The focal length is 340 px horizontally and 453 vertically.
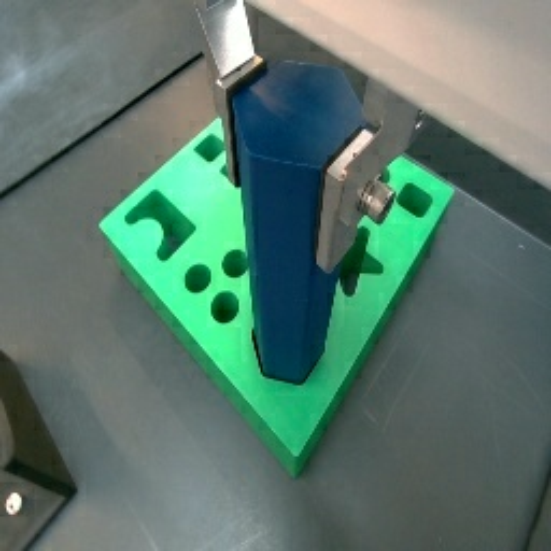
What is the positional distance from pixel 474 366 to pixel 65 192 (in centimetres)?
44.5

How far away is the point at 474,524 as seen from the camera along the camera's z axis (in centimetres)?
23.3

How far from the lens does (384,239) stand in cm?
28.4

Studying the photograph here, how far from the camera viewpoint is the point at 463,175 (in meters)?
0.360

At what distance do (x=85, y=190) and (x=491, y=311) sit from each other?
0.439 m

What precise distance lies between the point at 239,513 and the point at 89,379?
15.6 centimetres

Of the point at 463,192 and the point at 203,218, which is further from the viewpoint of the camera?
the point at 463,192

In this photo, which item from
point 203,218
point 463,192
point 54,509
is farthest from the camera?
point 463,192

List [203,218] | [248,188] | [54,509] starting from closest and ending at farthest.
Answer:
1. [248,188]
2. [54,509]
3. [203,218]

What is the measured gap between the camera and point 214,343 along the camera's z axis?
24.7cm

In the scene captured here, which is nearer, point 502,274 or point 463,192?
point 502,274

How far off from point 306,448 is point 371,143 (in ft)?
0.564

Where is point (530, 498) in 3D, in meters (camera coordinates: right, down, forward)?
(0.187, 0.120, 0.239)

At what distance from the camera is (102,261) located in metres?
0.344

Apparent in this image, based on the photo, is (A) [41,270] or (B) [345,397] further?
(A) [41,270]

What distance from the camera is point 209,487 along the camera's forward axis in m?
0.249

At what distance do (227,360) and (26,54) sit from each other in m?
0.391

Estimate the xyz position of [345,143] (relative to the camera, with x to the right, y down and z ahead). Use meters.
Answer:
(0.026, -0.034, 0.116)

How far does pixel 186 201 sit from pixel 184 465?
171 millimetres

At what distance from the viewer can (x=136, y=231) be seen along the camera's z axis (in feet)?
0.974

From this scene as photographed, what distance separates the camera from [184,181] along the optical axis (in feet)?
1.058

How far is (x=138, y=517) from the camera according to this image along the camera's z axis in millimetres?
242

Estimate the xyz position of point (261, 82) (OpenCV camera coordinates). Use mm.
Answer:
(-3, -58, 135)
